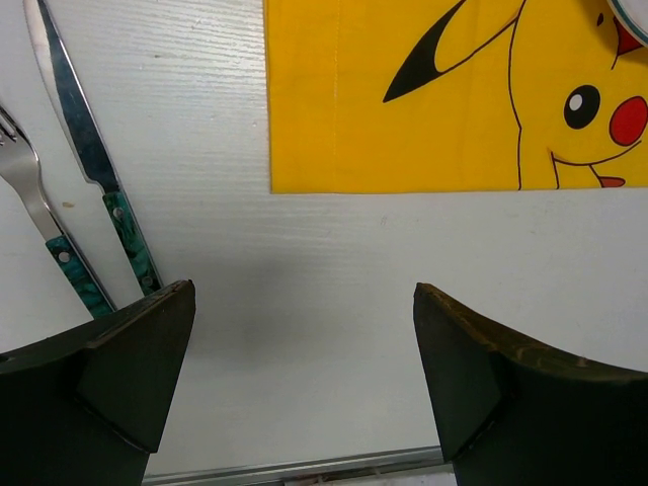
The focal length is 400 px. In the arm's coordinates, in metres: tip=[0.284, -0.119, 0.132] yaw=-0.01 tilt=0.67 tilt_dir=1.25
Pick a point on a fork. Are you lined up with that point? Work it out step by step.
Fork: at (18, 159)
Spot straight below the gripper: (266, 228)
Error right in the picture ~ -0.138 m
Error up in the picture ~ 0.047 m
Picture right, in the arm's axes = (cos(yaw), sin(yaw)) = (cos(-0.01), sin(-0.01)) = (1.000, -0.010)
Picture up, in the arm's axes = (-sin(yaw), cos(yaw)) = (0.010, 1.000)
Move = error right * picture right + error up * picture up = -0.138 * (1.000, -0.010) + 0.047 * (0.010, 1.000) = (-0.138, 0.048) m
Goal = tip + move = (0.284, -0.119) + (-0.138, 0.048) = (0.146, -0.071) m
Distance to move = sqrt((-0.138)**2 + 0.048**2) = 0.146 m
Lined up (within 0.02 m)? 0.146 >= 0.02, so no
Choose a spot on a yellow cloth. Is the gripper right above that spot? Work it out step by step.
Yellow cloth: at (516, 93)
Spot straight below the gripper: (266, 228)
Error right in the picture ~ 0.172 m
Error up in the picture ~ 0.088 m
Picture right, in the arm's axes = (cos(yaw), sin(yaw)) = (cos(-0.01), sin(-0.01)) = (1.000, -0.010)
Picture up, in the arm's axes = (-sin(yaw), cos(yaw)) = (0.010, 1.000)
Move = error right * picture right + error up * picture up = 0.172 * (1.000, -0.010) + 0.088 * (0.010, 1.000) = (0.173, 0.086) m
Goal = tip + move = (0.284, -0.119) + (0.173, 0.086) = (0.457, -0.033) m
Distance to move = sqrt(0.173**2 + 0.086**2) = 0.193 m
Lined up (within 0.02 m)? 0.193 >= 0.02, so no
